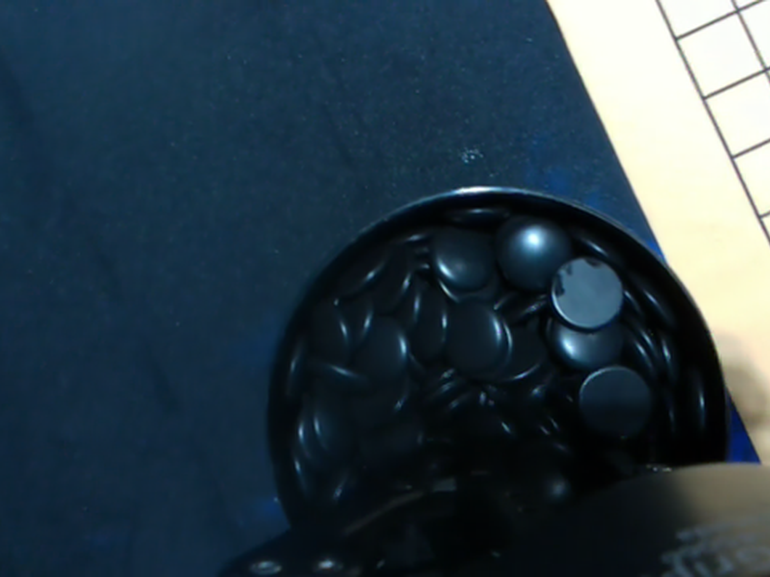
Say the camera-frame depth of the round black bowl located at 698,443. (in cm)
20.4 centimeters
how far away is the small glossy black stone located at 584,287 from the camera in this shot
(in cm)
20.5 centimeters
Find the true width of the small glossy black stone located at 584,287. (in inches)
0.8 inches
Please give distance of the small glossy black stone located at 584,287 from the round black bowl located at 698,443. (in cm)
5.4 centimeters
